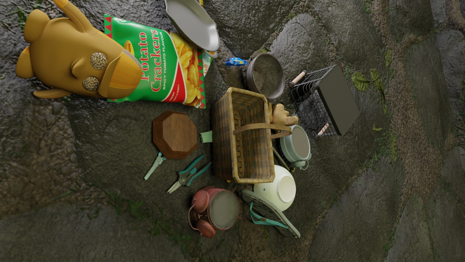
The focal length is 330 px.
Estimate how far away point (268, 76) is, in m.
1.00
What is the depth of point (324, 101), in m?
1.12
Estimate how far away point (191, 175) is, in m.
0.85
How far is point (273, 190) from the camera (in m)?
0.99
